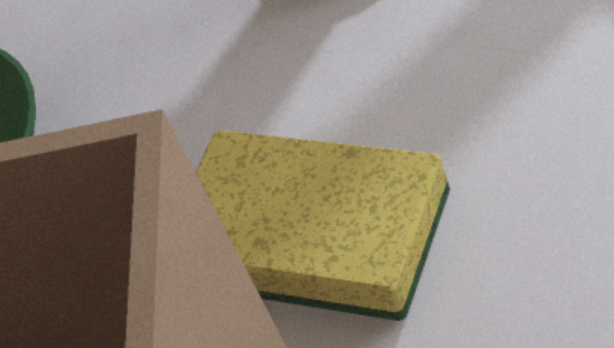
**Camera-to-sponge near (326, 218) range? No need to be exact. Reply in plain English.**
The depth is 64 cm.

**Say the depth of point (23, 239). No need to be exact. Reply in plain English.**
Approximately 46 cm.

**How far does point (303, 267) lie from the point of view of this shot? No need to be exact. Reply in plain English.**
Close to 62 cm.

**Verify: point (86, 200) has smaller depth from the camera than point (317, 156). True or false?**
true

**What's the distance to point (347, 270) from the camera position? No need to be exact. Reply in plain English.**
Maybe 62 cm.

